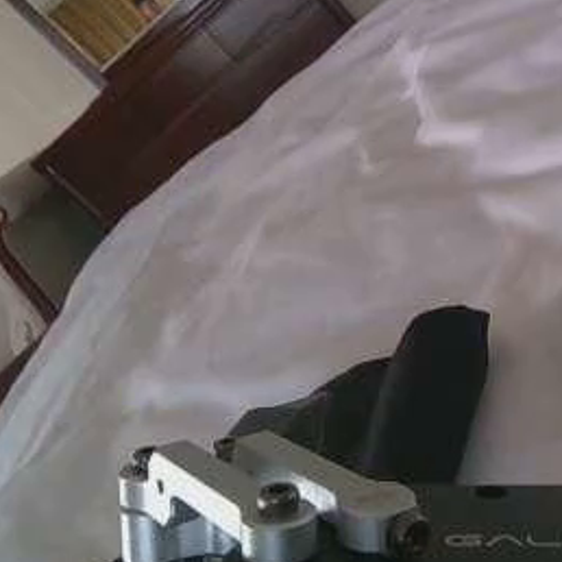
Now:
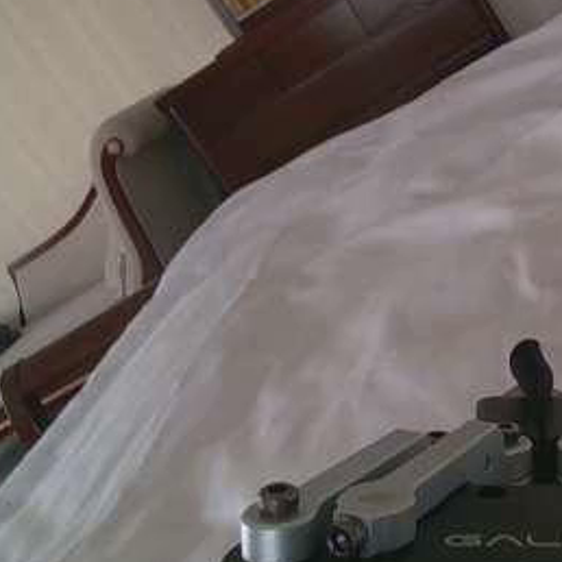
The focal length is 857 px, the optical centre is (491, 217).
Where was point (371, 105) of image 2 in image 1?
hidden
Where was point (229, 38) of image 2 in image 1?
[96, 90]
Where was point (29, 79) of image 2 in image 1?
out of view
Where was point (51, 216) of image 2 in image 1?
out of view
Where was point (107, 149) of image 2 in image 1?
out of view
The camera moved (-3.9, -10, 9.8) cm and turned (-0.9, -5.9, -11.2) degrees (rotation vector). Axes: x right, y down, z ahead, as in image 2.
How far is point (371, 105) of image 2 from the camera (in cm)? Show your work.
Same point in image 1: hidden, so can't triangulate
Depth by eye ≈ 294.8 cm
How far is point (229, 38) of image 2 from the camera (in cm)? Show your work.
Same point in image 1: (96, 90)
Lens distortion: small
Corrected for the turn = (96, 90) rotated by (0.9, 5.9, 11.2) degrees = (229, 18)
Shift in y = 18 - 38 = -20 px
Pixels from centre = 18 - 217 = -199 px
Depth = (focal length * move down - pixels from centre * move ahead) / shift = (857 * (-10) - (-199) * 9.8) / (-20) = (-8570 - (-1950.2)) / (-20) = -6619.8 / (-20) = 331.0 cm
